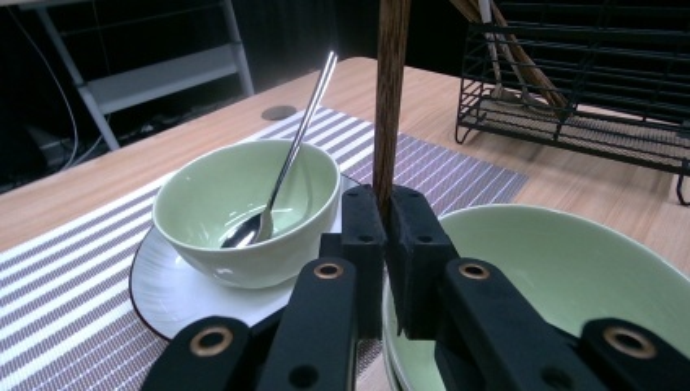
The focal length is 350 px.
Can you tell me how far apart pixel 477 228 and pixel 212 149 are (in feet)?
1.13

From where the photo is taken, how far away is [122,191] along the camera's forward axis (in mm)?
367

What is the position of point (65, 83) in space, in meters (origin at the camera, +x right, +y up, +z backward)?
(-1.274, 0.511, -1.594)

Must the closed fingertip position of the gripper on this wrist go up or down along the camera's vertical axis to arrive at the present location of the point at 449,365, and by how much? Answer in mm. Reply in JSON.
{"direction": "down", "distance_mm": 26}

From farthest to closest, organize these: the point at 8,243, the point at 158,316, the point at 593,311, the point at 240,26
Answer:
1. the point at 240,26
2. the point at 8,243
3. the point at 158,316
4. the point at 593,311

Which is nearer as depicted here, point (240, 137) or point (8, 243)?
point (8, 243)

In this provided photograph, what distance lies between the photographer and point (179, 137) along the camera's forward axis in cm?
45.7

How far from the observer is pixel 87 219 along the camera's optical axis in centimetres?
33.5

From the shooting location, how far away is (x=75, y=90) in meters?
1.62

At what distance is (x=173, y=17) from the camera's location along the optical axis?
1.75 metres

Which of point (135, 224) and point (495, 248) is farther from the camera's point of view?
point (135, 224)

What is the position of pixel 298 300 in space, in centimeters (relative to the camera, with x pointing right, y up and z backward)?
(-0.8, -1.8, -6.2)

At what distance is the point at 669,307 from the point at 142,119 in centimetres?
227.0

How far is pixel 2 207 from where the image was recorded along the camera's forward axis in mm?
359

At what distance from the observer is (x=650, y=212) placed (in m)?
0.29

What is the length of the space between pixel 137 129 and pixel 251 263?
2.11m

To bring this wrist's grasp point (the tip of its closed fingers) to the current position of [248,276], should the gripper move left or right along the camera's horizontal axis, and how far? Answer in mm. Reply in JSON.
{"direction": "left", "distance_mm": 67}

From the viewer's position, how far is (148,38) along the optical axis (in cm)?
172.2

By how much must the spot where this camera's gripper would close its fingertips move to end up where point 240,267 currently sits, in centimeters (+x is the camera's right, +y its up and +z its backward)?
(-6.9, -3.3, -8.5)

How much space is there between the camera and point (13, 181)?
1600 mm

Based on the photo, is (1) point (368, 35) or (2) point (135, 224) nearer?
(2) point (135, 224)

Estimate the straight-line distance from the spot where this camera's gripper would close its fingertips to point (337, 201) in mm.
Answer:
115

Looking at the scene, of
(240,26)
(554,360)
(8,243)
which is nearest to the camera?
(554,360)

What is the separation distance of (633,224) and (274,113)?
420mm

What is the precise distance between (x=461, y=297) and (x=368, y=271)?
2.2 centimetres

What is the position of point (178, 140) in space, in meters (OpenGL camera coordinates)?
(-0.214, 0.071, -0.448)
